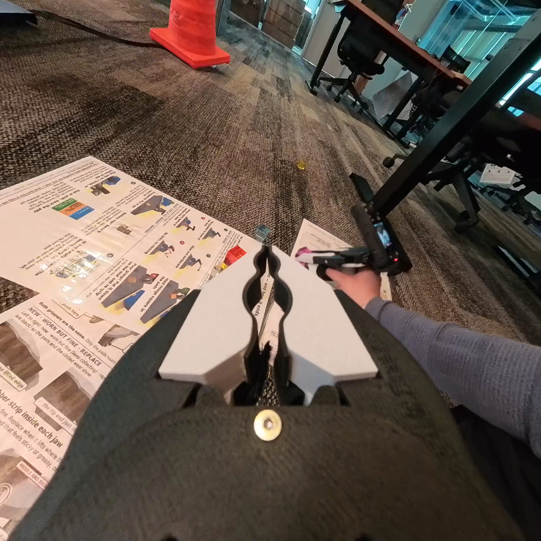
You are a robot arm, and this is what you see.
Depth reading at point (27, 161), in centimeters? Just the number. 38.5
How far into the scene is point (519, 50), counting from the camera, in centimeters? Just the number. 51.4
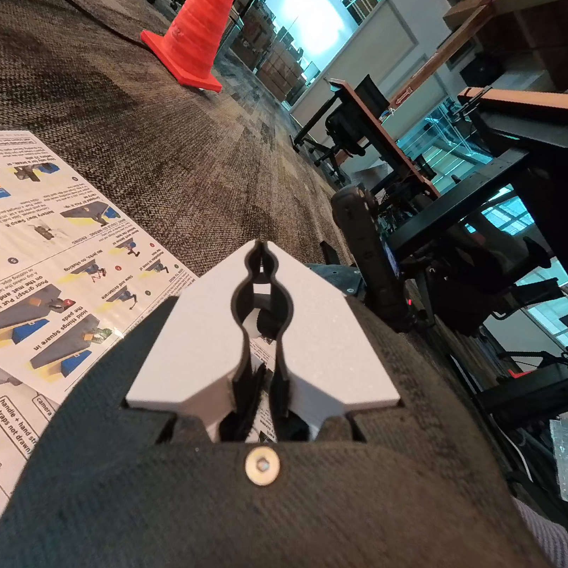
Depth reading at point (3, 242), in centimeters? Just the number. 28.6
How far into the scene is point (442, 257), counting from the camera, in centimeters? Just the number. 152.6
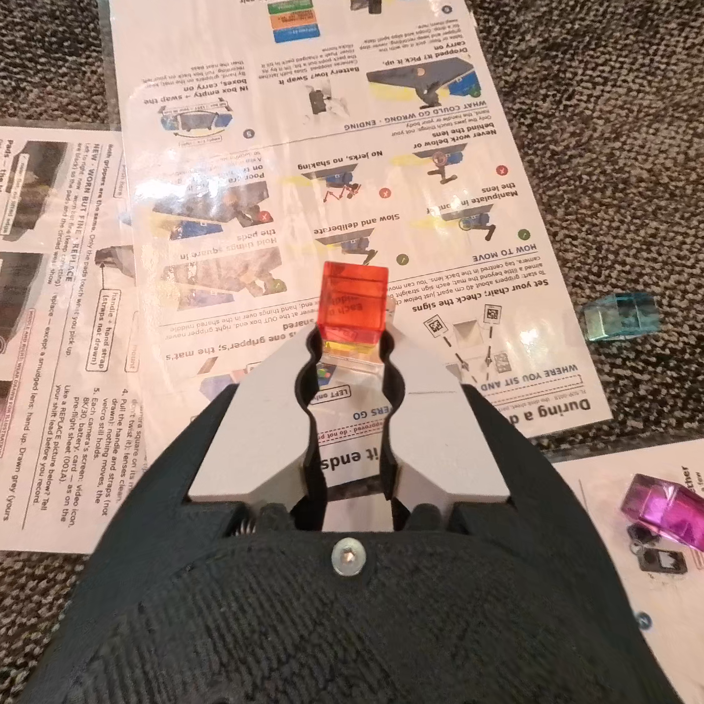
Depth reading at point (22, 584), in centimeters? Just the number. 16.8
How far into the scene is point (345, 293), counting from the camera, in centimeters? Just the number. 11.0
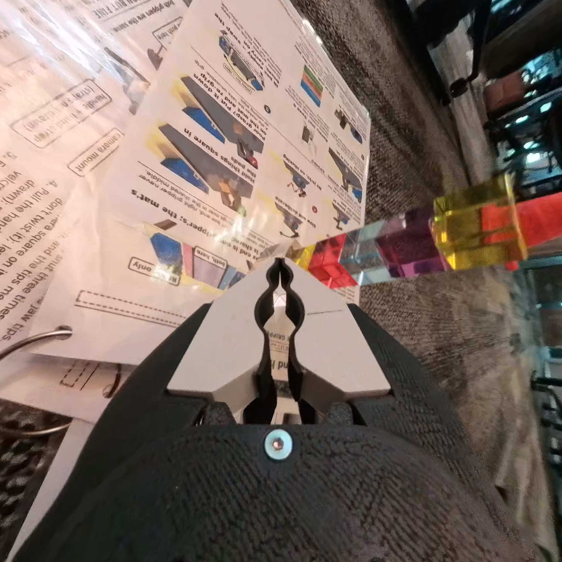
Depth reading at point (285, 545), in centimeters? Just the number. 3.8
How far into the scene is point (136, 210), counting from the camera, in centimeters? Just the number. 14.7
